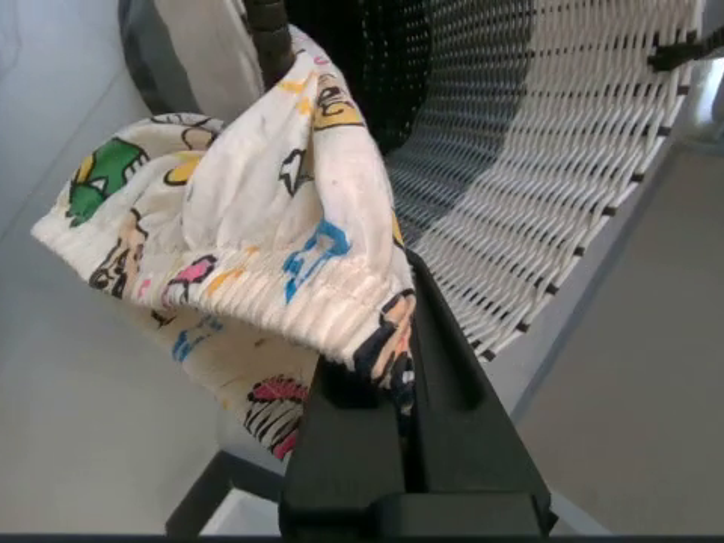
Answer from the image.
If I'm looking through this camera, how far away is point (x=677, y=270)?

100.1 cm.

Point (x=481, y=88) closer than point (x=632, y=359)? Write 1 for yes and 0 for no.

1

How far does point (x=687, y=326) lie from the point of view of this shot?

96.1 cm.

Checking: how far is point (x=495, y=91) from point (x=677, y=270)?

74.6 cm.

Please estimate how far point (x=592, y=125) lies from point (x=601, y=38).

6.8 cm.

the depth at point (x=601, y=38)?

39.1 cm.

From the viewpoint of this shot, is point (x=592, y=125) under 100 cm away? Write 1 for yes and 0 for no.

1

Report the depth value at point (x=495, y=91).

47.9 cm.

